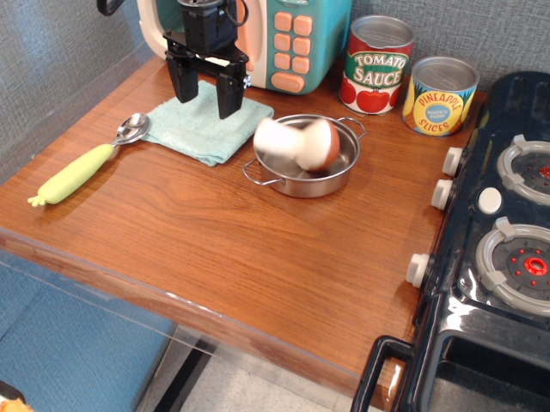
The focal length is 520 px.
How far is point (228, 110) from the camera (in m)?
0.506
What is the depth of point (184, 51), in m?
0.522
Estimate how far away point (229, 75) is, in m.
0.481
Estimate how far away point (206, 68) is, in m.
0.504
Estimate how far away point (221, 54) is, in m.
0.480
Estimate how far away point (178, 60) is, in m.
0.515
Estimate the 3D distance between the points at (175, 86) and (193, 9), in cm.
9.9
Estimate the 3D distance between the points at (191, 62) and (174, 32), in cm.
3.7
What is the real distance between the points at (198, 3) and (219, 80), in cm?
6.9
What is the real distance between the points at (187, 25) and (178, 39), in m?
0.031
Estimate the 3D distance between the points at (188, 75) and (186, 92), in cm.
1.7
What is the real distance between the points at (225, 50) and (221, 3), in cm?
4.2
